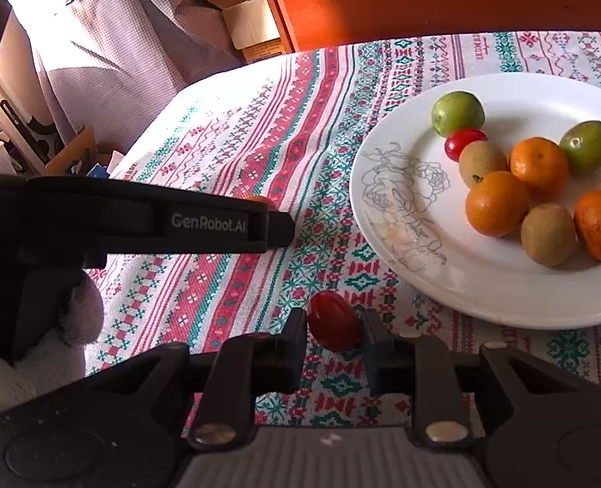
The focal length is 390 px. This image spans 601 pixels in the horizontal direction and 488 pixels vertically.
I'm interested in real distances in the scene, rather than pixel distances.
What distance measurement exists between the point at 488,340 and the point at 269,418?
9.6 cm

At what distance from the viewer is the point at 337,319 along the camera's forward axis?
132mm

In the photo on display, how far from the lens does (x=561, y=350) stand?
0.128 meters

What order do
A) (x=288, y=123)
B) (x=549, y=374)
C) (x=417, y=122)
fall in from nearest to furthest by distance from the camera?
(x=549, y=374) < (x=417, y=122) < (x=288, y=123)

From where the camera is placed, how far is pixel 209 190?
0.280 m

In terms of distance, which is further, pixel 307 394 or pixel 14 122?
pixel 14 122

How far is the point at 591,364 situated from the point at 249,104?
0.348 m

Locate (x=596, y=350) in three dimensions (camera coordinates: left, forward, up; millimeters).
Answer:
(-118, 122, -45)

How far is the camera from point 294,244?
22.3 centimetres

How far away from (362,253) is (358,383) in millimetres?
71

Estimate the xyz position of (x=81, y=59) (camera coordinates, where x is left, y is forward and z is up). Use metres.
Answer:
(0.355, 0.508, 0.285)

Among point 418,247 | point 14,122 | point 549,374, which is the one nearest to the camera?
point 549,374

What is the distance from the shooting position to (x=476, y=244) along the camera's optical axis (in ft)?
0.569

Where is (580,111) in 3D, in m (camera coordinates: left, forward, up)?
(-0.184, 0.202, 0.086)

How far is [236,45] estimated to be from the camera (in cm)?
53.8

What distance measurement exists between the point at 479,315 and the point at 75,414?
0.452 feet

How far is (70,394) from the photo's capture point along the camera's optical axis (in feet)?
0.207

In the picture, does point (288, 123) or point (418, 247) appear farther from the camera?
point (288, 123)

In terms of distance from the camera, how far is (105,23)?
0.471 metres

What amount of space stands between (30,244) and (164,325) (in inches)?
5.12

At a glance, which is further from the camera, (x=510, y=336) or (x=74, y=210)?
(x=510, y=336)

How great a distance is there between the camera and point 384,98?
0.286 m

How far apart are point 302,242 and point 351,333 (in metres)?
0.097
